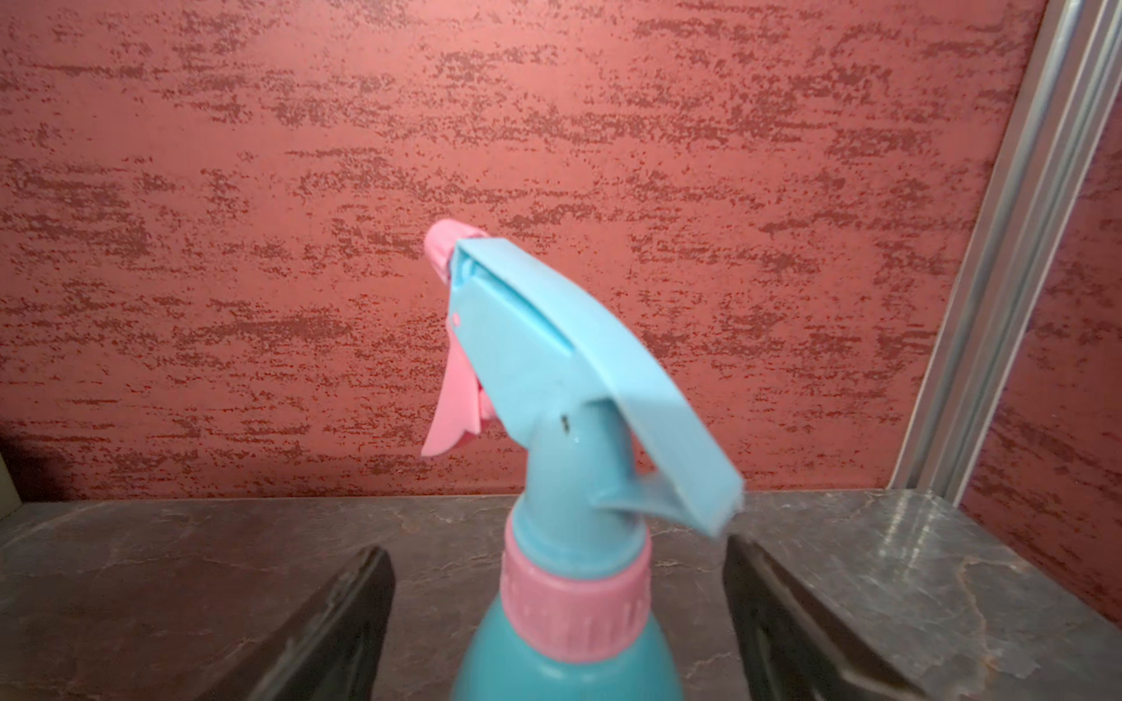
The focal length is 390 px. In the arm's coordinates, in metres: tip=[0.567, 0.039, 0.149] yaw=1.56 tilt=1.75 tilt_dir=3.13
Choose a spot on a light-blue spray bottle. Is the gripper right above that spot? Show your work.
Light-blue spray bottle: pixel (547, 376)
Spot straight below the gripper: (556, 567)
Offset right in the picture: about -0.002 m
Offset up in the picture: about -0.010 m (as if seen from straight overhead; perspective puts the point's pixel above the landing spot)
Picture right, in the arm's axes = (cos(yaw), sin(yaw)) = (cos(1.56), sin(1.56)) = (0.011, 1.000)
Picture up, in the arm's axes = (-sin(yaw), cos(yaw)) = (-1.000, 0.011)
Move = offset right * picture right + offset up * picture up = -0.002 * (0.011, 1.000) + (-0.010) * (-1.000, 0.011) = (0.010, -0.002) m
New position = tip + move = (0.567, 0.039) + (0.010, -0.002) = (0.577, 0.037) m
Length of the move = sqrt(0.010^2 + (-0.002)^2) = 0.010 m
Lined up (within 0.02 m)? 0.010 < 0.02, so yes
